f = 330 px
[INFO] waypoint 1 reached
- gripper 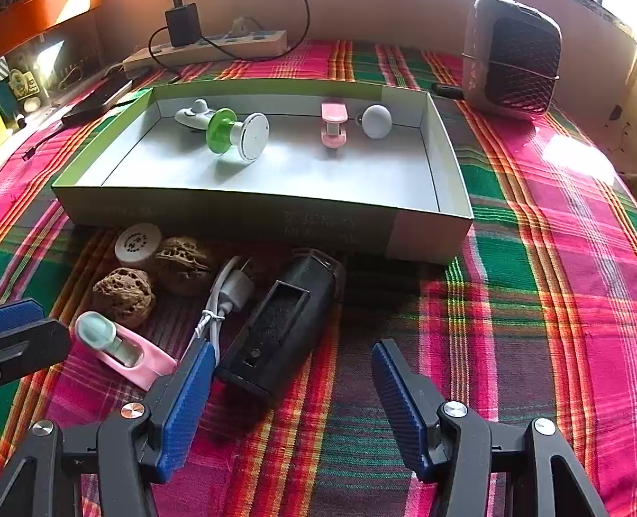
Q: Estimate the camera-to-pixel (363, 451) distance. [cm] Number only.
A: 10.7
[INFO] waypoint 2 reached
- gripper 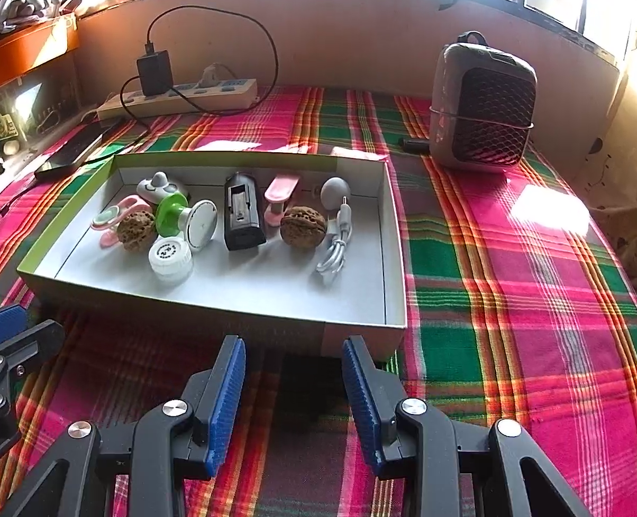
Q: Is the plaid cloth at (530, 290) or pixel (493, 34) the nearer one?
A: plaid cloth at (530, 290)
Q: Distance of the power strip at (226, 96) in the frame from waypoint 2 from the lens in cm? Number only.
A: 38.7
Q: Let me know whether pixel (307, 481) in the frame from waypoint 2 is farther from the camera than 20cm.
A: No
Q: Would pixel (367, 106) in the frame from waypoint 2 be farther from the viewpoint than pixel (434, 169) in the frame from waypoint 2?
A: Yes
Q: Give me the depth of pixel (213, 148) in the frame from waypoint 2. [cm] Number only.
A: 30.9
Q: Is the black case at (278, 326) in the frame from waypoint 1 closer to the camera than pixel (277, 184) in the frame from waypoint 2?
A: Yes
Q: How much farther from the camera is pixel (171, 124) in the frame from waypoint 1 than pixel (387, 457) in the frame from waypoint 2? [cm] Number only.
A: 18.5
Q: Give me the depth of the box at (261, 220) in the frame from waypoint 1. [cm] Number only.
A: 15.2
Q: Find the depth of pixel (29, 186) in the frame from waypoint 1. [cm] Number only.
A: 21.3
